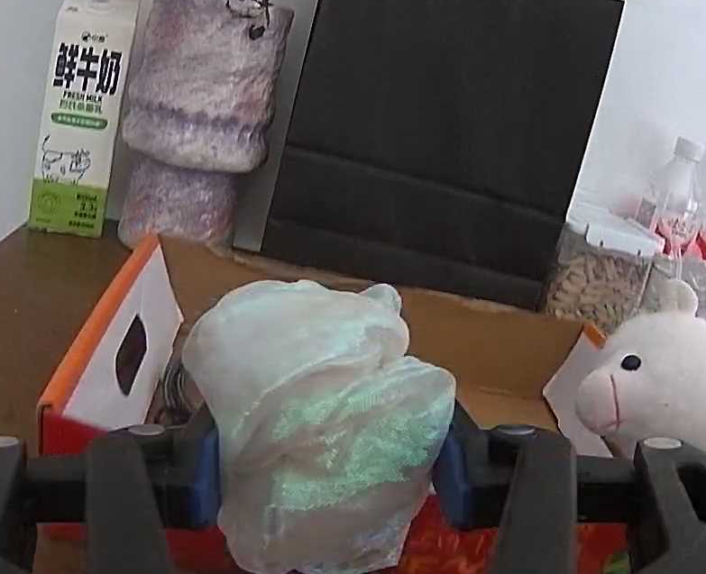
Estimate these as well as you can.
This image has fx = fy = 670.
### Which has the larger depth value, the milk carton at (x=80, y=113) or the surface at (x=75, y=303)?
The milk carton at (x=80, y=113) is farther.

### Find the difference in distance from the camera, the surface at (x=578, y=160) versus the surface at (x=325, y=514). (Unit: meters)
Looks like 0.422 m.

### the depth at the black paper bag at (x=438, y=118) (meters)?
Approximately 0.537 m.

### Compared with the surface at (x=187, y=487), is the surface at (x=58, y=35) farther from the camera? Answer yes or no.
Yes

